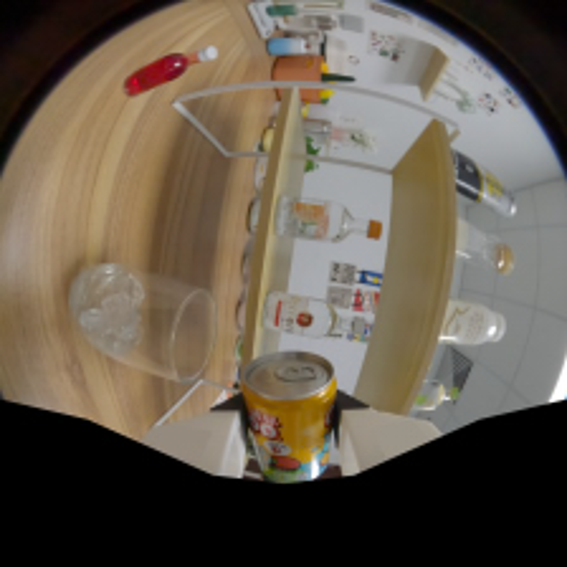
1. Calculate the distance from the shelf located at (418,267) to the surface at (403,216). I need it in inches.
roughly 3.9 in
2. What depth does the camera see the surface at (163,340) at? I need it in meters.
roughly 0.100 m
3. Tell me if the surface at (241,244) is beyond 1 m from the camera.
no
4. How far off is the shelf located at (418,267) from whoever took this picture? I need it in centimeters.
roughly 21.5 cm
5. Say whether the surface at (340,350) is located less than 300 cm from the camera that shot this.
yes
